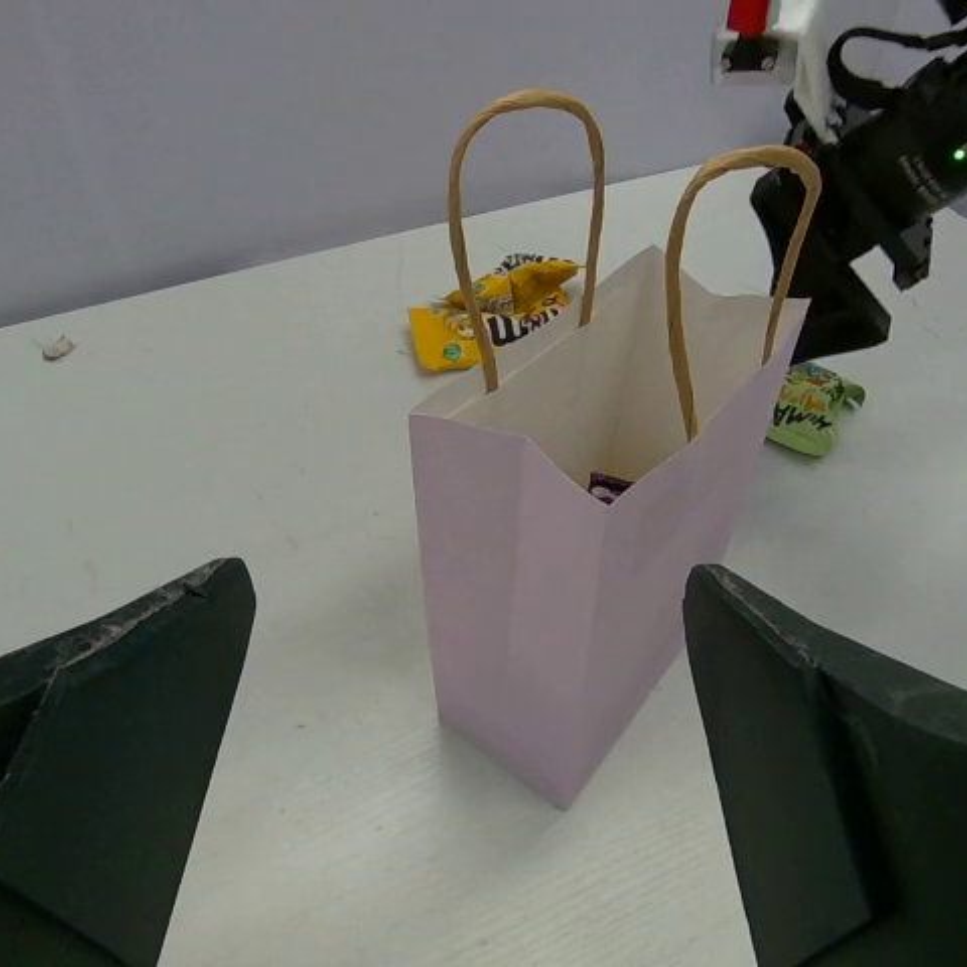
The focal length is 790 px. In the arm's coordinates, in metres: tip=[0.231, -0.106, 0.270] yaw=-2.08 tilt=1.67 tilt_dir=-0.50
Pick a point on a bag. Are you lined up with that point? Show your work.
Bag: pixel (555, 585)
Where the gripper would land if lowered vertically: (463, 963)
Offset right in the image ≈ 0.029 m
Offset up in the image ≈ 0.078 m
Image right, in the arm's axes = (cos(yaw), sin(yaw)) = (cos(-2.08), sin(-2.08)) = (-0.487, -0.873)
Image up, in the arm's axes = (-sin(yaw), cos(yaw)) = (0.873, -0.487)
Move = offset right * image right + offset up * image up = 0.029 * (-0.487, -0.873) + 0.078 * (0.873, -0.487) = (0.054, -0.063) m
Target = tip + move = (0.231, -0.106) + (0.054, -0.063) = (0.285, -0.169) m
Distance to move = sqrt(0.054^2 + (-0.063)^2) = 0.083 m
Lined up (within 0.02 m)? 0.083 >= 0.02, so no
